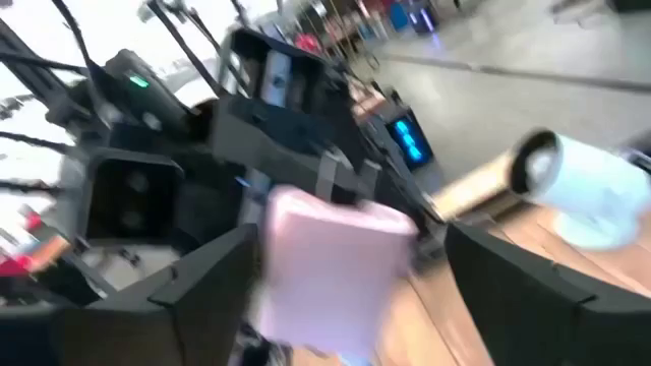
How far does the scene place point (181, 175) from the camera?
0.570ft

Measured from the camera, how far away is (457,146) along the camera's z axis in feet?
8.625

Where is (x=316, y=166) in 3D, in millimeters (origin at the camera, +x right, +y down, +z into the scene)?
(-3, -6, 119)

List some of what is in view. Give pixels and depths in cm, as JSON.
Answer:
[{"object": "block", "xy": [336, 265], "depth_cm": 9.8}]

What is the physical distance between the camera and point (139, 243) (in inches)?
6.36

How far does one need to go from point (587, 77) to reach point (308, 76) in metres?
3.001

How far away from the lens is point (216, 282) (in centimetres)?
7.5

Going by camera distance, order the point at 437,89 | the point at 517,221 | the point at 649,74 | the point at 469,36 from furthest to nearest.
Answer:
the point at 469,36 > the point at 437,89 > the point at 649,74 > the point at 517,221

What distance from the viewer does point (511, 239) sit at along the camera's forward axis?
1.990ft

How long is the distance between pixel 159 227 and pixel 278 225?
10.1 centimetres

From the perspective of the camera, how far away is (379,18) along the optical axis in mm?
5482

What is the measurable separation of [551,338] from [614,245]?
1.921 feet

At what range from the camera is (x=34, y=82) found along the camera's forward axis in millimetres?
487

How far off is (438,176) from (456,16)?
417.3 cm

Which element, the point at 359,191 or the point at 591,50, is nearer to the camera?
the point at 359,191

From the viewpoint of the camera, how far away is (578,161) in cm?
44.3

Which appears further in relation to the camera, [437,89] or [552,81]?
[437,89]

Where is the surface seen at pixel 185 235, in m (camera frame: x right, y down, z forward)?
(-0.073, 0.028, 0.173)
